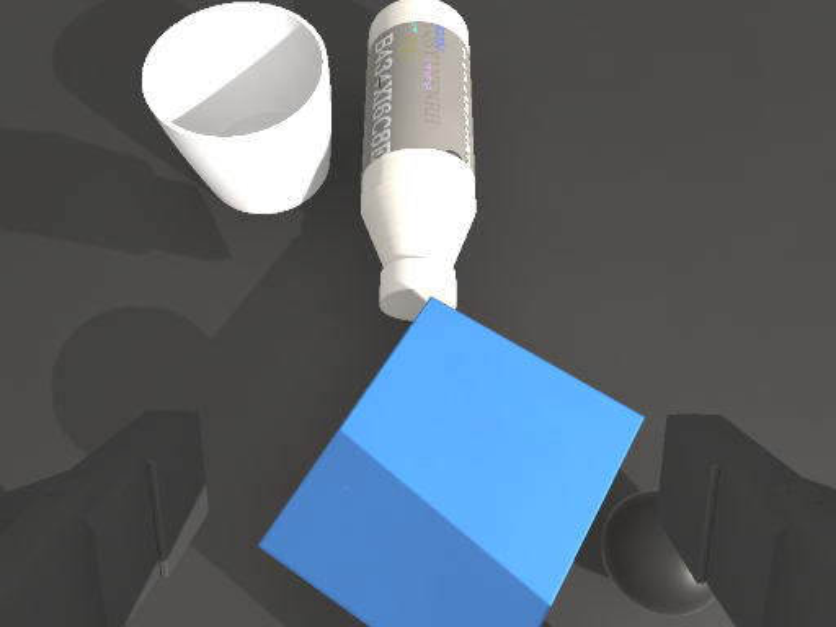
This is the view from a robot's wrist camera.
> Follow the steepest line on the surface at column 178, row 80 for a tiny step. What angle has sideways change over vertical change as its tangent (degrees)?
6°
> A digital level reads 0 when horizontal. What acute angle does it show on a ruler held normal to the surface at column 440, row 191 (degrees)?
59°
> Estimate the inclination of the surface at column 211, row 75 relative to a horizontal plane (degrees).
83°
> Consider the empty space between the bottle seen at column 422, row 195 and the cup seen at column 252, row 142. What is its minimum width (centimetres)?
1.5 centimeters
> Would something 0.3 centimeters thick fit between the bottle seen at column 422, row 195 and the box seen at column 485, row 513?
yes
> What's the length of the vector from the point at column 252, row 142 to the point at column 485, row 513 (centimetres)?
15.7 centimeters
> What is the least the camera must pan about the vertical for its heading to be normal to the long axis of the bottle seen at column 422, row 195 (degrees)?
90°
